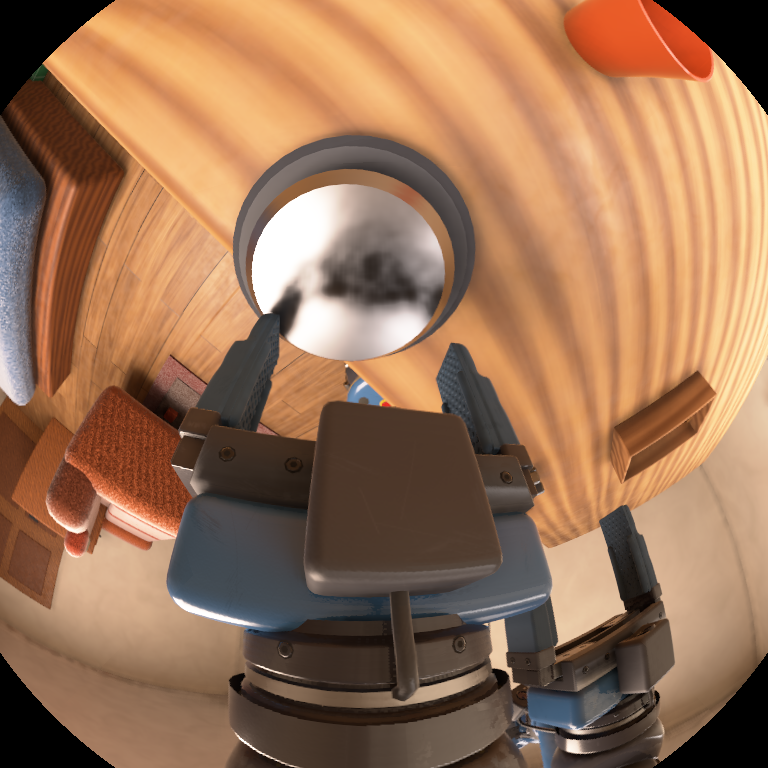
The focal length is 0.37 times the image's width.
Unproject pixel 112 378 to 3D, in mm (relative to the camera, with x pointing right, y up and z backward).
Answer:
(-1711, 35, -1195)

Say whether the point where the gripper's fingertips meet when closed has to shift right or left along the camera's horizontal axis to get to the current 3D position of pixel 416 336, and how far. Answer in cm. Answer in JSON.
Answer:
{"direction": "right", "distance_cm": 2.9}

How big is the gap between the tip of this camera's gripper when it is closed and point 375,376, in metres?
0.080

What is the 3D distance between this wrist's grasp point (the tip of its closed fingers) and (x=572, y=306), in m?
0.173

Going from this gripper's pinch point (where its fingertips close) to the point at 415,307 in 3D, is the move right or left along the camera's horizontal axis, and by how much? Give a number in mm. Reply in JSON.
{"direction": "right", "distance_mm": 28}

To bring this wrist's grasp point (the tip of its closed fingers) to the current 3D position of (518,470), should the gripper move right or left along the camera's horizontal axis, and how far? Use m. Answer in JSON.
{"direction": "right", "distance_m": 0.054}

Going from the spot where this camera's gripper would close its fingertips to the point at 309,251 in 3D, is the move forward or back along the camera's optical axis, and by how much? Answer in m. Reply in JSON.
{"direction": "back", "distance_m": 0.039}

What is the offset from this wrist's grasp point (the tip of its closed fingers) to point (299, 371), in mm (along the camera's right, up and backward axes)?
(-370, 36, -1080)

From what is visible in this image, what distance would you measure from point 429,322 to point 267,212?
10.0 cm

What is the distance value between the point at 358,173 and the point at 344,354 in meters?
0.097

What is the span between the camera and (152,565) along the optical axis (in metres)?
2.402

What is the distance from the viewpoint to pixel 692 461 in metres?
0.558

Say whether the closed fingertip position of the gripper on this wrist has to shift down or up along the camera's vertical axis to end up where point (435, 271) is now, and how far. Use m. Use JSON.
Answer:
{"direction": "up", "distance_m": 0.034}

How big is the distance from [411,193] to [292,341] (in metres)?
0.099

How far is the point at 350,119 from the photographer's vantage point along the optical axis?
10.5 centimetres

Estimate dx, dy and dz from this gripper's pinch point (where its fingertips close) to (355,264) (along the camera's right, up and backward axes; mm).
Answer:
(-2, 36, 33)

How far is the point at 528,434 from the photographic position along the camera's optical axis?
0.304 m

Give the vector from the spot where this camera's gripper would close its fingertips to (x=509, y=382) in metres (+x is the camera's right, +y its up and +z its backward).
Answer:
(0.127, -0.019, -0.087)

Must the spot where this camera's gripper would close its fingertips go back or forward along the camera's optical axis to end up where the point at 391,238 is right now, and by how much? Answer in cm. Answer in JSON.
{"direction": "back", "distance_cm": 4.1}

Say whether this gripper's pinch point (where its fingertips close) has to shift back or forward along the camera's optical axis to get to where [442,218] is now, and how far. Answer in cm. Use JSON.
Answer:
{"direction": "back", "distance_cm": 2.4}
